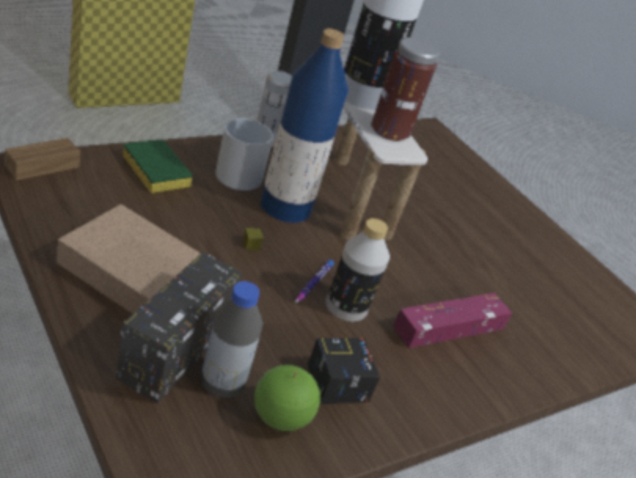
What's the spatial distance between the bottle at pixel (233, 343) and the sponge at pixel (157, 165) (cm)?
47
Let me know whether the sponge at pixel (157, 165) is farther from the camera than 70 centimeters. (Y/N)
Y
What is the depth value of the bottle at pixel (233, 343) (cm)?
87
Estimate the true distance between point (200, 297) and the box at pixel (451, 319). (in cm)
39
